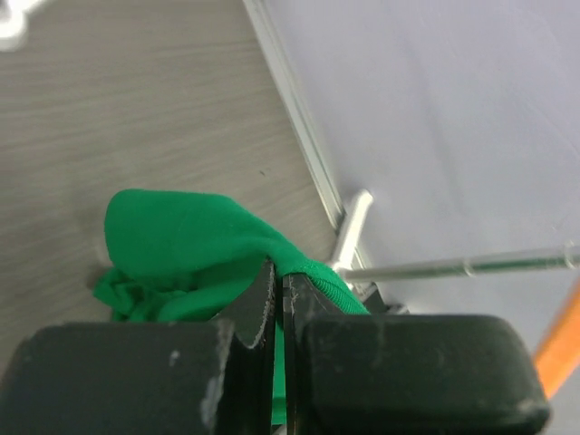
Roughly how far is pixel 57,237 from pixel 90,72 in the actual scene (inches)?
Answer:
Looks like 8.4 inches.
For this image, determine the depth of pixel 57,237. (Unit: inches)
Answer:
About 15.6 inches from the camera.
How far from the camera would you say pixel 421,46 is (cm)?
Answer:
It's 53.0 centimetres away.
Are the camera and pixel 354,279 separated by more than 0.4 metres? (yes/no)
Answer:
yes
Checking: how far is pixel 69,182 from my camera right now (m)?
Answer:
That's 0.413 metres.
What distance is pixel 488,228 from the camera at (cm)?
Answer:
I'd say 56.5 centimetres.
